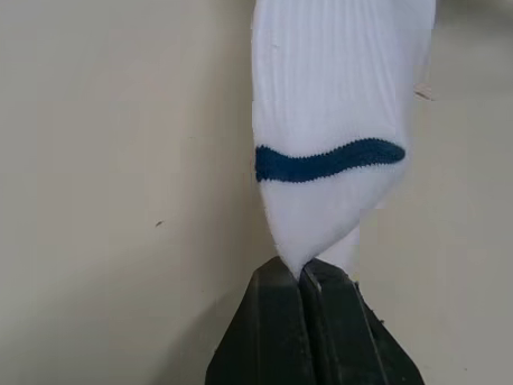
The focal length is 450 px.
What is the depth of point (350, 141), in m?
0.100
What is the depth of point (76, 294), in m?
0.103
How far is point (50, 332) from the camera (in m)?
0.097
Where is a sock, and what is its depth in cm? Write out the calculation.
Location: (343, 25)
Opposite edges: (254, 97), (405, 122)
Size in pixels = √((405 - 254)² + (122 - 97)²) = 153 px
Real size ≈ 3.9 cm
Depth = focal length · real size / size in pixels = 450 · 3.9 / 153 = 11.5 cm
